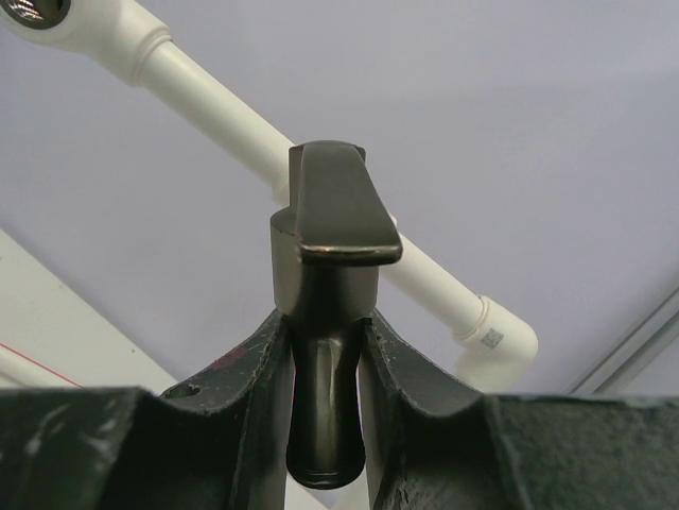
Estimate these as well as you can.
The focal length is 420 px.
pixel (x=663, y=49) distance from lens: 47 cm
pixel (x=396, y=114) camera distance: 53 cm
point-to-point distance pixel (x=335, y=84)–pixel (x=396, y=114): 9 cm
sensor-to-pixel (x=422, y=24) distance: 51 cm
